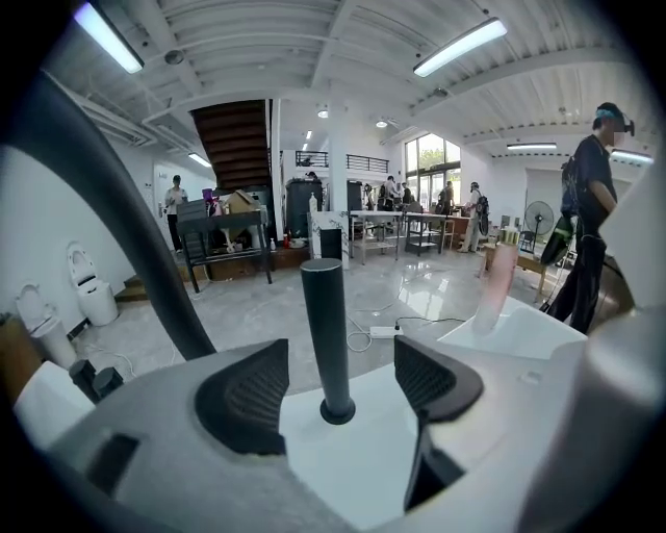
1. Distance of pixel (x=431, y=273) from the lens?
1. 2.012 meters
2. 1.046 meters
1
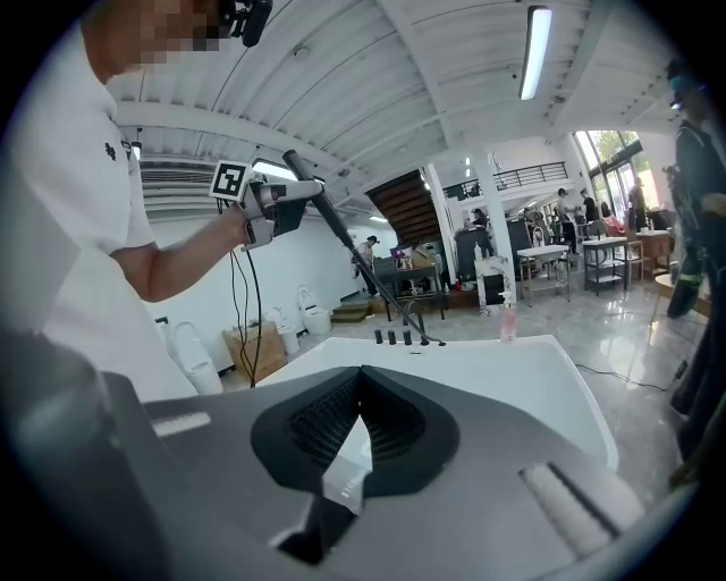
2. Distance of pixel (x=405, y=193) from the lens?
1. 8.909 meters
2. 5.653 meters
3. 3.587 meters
3
